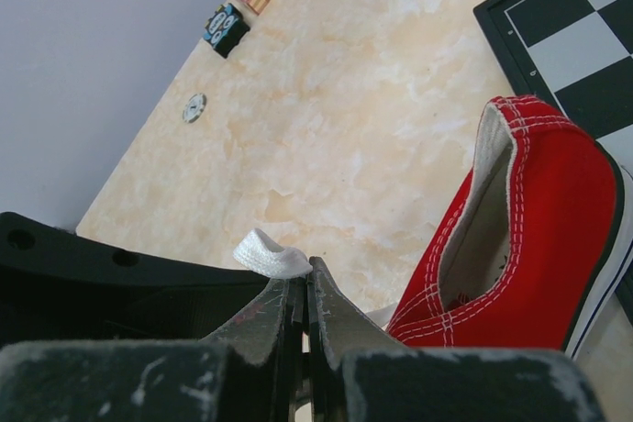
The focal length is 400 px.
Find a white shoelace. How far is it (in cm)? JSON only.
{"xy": [271, 260], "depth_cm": 13.1}
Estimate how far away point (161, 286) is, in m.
0.141
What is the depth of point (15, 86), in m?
0.508
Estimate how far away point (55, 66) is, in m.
0.519
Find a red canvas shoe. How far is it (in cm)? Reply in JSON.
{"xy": [530, 252], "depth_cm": 14.3}
